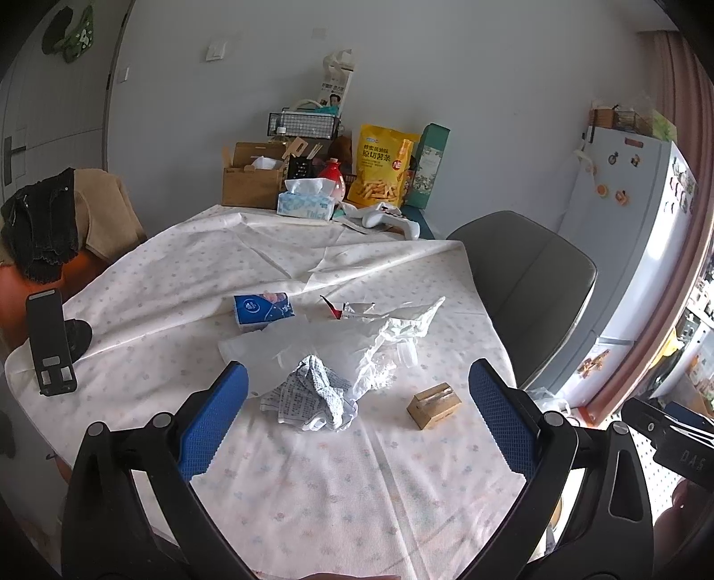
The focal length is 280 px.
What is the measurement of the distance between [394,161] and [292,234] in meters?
0.491

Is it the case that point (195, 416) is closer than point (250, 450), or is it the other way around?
point (195, 416)

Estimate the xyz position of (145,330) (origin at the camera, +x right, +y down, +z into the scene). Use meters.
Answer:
(-0.271, 0.057, 0.271)

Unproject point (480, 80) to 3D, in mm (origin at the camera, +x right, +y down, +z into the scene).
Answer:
(528, -880, 841)

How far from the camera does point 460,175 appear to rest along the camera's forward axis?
1.069m

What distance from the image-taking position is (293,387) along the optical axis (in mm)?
220

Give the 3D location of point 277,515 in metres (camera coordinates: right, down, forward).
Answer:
(-0.063, 0.181, 0.153)

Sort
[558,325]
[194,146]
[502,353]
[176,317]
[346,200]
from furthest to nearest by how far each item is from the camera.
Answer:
[194,146], [346,200], [558,325], [502,353], [176,317]

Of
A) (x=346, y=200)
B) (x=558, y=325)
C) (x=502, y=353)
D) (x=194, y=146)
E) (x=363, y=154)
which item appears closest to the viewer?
(x=502, y=353)

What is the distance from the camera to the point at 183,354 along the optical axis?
10.46 inches

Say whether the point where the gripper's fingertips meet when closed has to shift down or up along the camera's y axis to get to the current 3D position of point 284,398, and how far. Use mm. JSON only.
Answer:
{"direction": "down", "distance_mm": 63}

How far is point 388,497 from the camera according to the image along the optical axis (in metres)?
0.184

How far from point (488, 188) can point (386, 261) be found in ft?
2.817

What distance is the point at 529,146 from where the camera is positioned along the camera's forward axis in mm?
948

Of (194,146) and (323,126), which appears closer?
(323,126)

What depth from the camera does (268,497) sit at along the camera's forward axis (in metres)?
0.165

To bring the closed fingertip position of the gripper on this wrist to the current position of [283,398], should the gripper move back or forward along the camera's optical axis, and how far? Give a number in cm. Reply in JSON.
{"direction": "forward", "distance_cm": 8.9}

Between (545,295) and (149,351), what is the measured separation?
29.62 inches

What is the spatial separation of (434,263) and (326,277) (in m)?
0.283

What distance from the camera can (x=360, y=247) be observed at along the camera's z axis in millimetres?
556

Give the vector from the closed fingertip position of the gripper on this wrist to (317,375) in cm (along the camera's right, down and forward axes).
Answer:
(-3.4, 4.2, 9.4)

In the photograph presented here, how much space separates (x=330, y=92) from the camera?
867 millimetres

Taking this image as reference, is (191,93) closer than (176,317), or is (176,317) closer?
(176,317)

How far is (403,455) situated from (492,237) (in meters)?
0.676

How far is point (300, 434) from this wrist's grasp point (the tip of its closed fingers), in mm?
150

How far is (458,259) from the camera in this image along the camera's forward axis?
2.206ft

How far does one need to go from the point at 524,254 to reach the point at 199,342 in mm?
754
